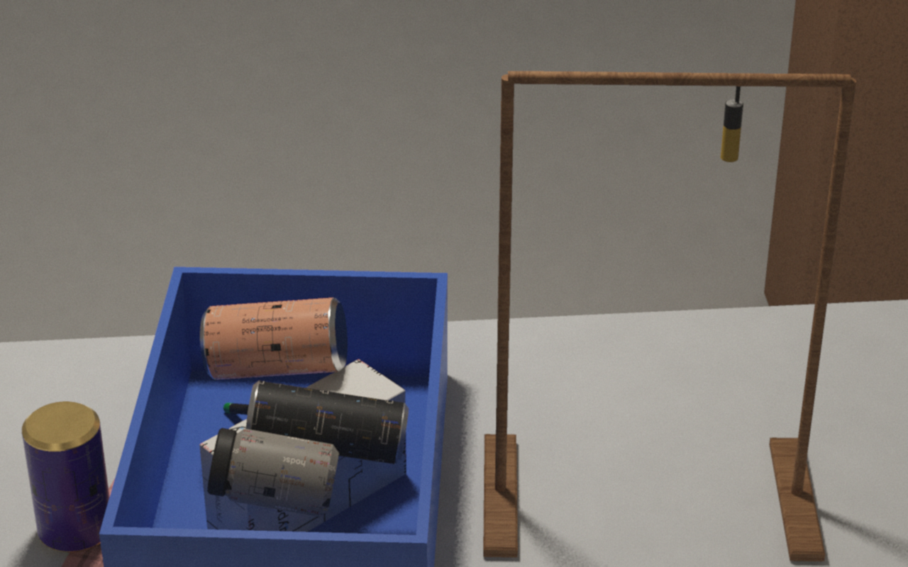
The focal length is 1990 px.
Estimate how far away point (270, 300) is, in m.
1.894
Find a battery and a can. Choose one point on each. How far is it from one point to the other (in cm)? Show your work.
Battery: pixel (731, 130), depth ≈ 156.4 cm
Can: pixel (331, 419), depth ≈ 166.9 cm
Gap across the image ≈ 39.8 cm
Depth gap = 166.9 − 156.4 = 10.5 cm
Distance = √(gap across the image² + depth gap²) = √(39.8² + 10.5²) = 41.2 cm
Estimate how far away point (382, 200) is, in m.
3.586
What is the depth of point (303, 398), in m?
1.675
